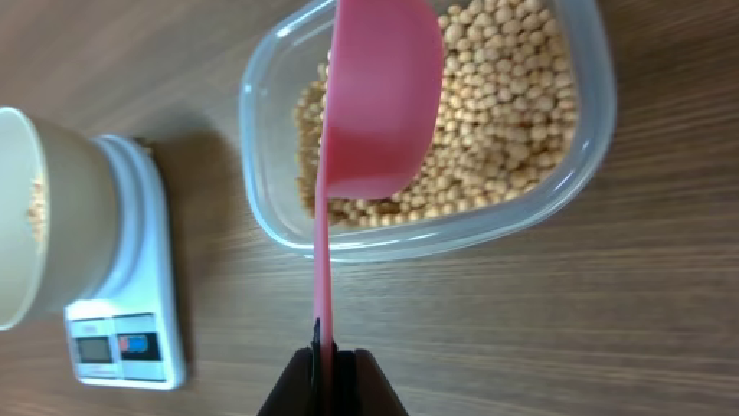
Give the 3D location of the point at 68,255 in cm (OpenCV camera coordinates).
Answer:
(-20.6, 3.3, 30.4)

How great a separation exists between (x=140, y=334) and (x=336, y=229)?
0.23 meters

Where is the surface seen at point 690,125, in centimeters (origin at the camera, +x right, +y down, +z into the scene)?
(13.1, -3.4, 19.9)

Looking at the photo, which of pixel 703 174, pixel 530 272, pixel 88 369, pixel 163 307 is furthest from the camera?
pixel 88 369

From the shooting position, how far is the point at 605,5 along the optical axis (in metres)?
0.22

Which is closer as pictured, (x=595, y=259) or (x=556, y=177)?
(x=556, y=177)

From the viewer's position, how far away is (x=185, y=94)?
14.76 inches

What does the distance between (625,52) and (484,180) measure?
85 millimetres

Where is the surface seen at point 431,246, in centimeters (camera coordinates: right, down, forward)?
(2.3, 1.5, 18.2)

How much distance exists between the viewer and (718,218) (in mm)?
194

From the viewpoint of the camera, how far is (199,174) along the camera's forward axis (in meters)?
0.36

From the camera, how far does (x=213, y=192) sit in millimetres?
352

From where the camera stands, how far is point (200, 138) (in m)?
0.36

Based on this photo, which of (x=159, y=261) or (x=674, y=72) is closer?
(x=674, y=72)

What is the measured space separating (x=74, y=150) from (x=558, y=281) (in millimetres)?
326

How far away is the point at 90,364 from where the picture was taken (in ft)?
1.35

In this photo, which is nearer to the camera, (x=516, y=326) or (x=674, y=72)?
(x=674, y=72)

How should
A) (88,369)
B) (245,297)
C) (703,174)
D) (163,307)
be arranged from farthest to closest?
(88,369), (163,307), (245,297), (703,174)

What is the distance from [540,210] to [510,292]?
0.276ft

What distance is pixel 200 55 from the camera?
0.37 meters

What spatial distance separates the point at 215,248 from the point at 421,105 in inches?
10.35

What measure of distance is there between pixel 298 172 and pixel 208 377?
0.20 metres

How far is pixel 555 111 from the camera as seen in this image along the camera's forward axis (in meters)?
0.19
